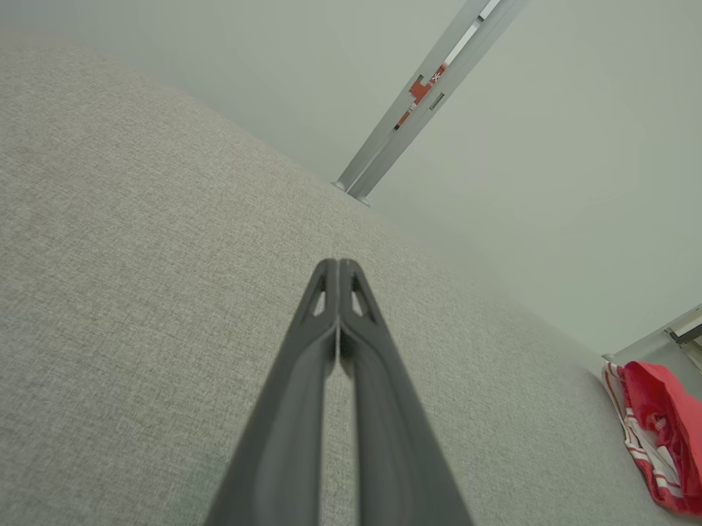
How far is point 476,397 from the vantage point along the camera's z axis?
30.1 cm

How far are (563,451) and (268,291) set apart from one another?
29.9 centimetres

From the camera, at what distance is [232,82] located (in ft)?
2.133

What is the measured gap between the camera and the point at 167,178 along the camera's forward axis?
0.256 metres

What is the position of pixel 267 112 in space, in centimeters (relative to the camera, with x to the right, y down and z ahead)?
(-16.6, -30.0, 68.6)

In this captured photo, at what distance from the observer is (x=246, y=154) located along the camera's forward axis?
35.8 cm

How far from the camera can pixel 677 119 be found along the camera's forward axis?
69.6 cm

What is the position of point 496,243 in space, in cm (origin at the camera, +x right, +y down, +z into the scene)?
(34.7, -4.8, 87.4)

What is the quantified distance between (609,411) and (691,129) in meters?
0.620

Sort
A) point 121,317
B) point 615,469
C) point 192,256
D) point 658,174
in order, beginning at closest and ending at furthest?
1. point 121,317
2. point 192,256
3. point 615,469
4. point 658,174

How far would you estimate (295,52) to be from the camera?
2.045 ft

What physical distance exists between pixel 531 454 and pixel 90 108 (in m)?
0.451

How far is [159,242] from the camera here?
214mm

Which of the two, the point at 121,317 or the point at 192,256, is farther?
the point at 192,256

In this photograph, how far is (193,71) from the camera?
63.3 centimetres

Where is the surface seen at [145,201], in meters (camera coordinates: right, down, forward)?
(-0.139, -0.042, 0.229)

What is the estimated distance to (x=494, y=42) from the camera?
0.618m

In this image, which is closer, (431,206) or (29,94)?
(29,94)

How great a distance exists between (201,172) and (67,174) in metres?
0.098

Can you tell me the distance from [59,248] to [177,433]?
0.376 feet

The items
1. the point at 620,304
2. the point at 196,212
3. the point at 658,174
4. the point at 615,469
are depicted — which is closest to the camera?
the point at 196,212

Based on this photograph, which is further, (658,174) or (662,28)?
(658,174)

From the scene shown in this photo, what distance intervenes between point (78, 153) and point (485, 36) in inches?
25.84
